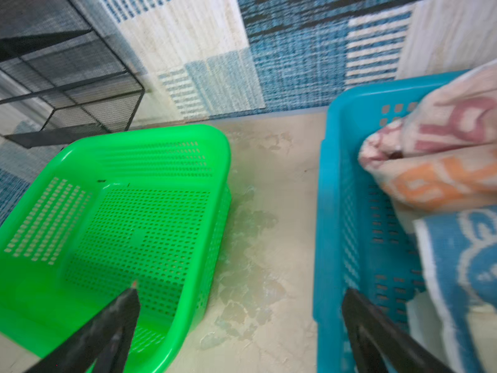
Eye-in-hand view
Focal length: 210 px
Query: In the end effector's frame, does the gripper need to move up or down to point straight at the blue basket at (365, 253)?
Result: down
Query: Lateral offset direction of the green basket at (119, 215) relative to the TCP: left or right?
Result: left
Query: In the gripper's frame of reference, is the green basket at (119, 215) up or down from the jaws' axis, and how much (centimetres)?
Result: down: 13.8cm
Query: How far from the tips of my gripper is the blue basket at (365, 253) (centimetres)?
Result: 19.1cm
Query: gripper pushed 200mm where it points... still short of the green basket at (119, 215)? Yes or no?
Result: yes
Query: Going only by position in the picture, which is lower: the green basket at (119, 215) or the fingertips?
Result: the fingertips
